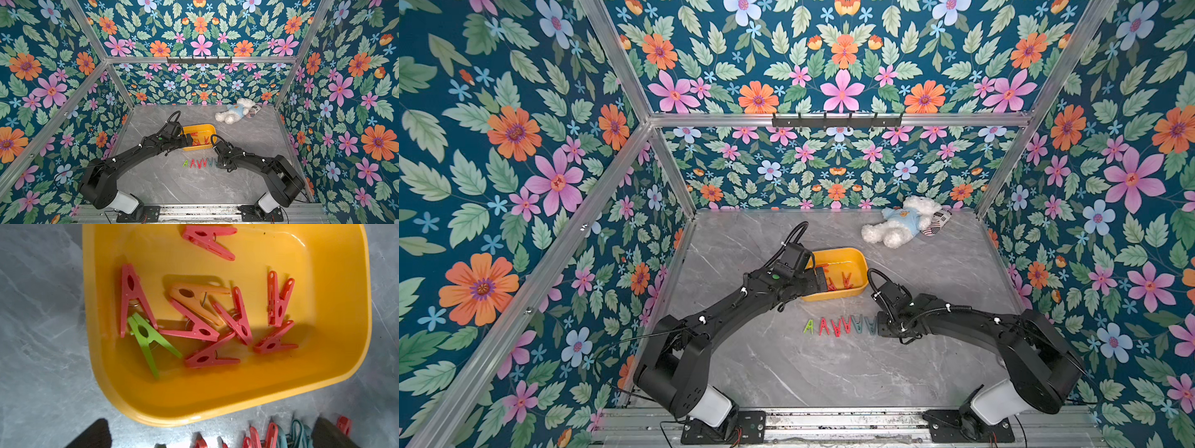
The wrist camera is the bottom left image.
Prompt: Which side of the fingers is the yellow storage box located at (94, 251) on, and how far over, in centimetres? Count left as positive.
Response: +6.9

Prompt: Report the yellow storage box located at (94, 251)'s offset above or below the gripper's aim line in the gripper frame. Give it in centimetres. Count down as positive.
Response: -6.2

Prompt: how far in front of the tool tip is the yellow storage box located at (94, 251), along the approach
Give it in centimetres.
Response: 5.7

